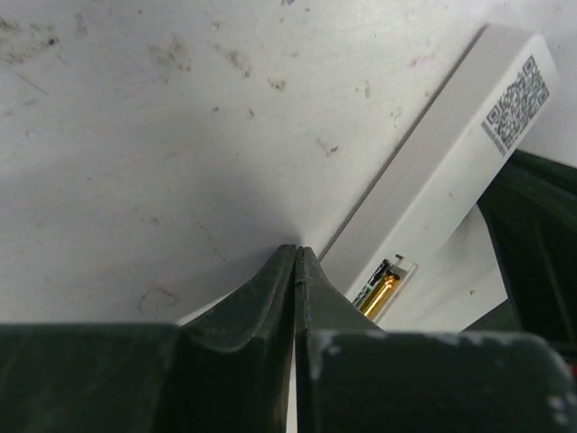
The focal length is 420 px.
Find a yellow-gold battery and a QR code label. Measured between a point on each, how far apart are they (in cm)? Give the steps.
Yellow-gold battery: pixel (383, 291), depth: about 15.8 cm
QR code label: pixel (517, 107), depth: about 15.0 cm
Difference in the image plane: about 8.2 cm
Depth difference = 15.8 - 15.0 = 0.8 cm
Distance = sqrt(difference in the image plane^2 + depth difference^2) = sqrt(8.2^2 + 0.8^2) = 8.2 cm
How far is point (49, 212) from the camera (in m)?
0.100
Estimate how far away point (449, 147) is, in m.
0.142
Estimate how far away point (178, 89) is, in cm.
10.3
